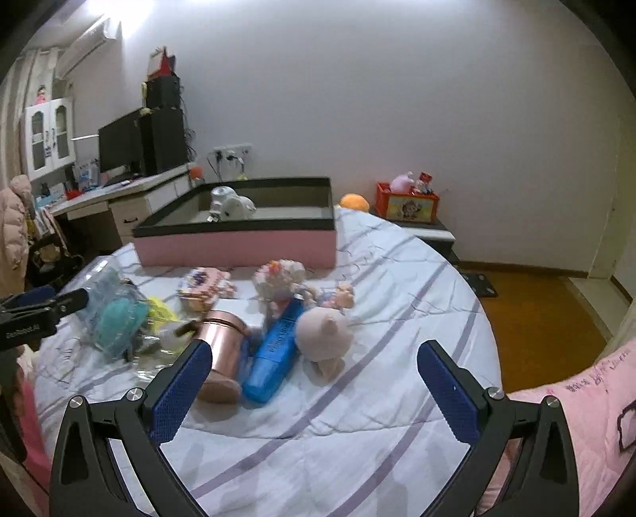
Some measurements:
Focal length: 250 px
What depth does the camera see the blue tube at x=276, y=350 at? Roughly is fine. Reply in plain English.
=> It's roughly 17 cm from the lens.
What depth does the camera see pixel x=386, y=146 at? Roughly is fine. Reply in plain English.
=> It's roughly 121 cm from the lens.
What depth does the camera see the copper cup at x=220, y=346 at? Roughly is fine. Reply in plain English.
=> It's roughly 14 cm from the lens.
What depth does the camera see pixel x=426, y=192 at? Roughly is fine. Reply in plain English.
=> It's roughly 122 cm from the lens.
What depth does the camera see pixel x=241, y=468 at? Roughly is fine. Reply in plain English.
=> It's roughly 10 cm from the lens.
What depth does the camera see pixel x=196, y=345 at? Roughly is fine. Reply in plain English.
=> It's roughly 10 cm from the lens.
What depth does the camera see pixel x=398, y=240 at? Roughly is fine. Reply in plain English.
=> Its depth is about 34 cm.
